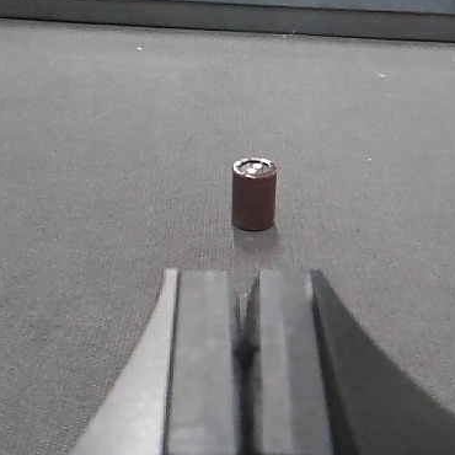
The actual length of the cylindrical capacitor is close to 4.9 centimetres.
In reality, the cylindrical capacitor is 2.9 centimetres wide.
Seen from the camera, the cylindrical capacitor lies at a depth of 39.9 centimetres.
